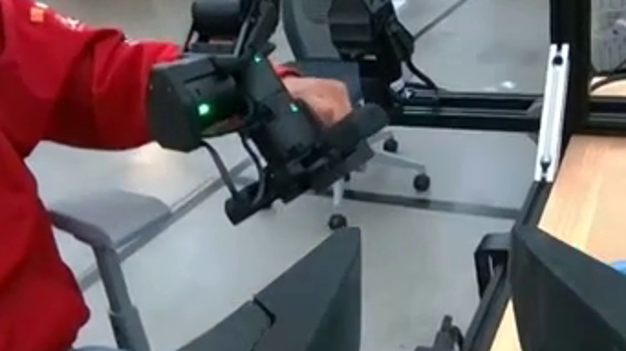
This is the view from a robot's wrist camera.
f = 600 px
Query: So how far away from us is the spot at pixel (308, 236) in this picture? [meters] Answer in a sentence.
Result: In this image, the depth of the spot at pixel (308, 236) is roughly 2.08 meters.
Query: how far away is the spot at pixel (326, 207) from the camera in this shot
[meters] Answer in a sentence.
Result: In camera coordinates, the spot at pixel (326, 207) has a depth of 2.23 meters.
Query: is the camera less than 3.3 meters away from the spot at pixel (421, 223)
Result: yes
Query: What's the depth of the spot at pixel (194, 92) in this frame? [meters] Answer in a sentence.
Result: The estimated depth of the spot at pixel (194, 92) from the camera is 0.44 meters.
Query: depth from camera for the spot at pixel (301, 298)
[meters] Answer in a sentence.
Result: The camera is separated from the spot at pixel (301, 298) by 0.07 meters.
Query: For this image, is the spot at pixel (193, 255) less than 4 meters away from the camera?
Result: yes
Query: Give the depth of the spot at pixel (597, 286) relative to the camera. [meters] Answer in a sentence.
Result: In camera coordinates, the spot at pixel (597, 286) has a depth of 0.07 meters.
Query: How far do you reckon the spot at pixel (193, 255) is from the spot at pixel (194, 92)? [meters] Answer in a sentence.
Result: The spot at pixel (193, 255) and the spot at pixel (194, 92) sit about 1.75 meters from each other.
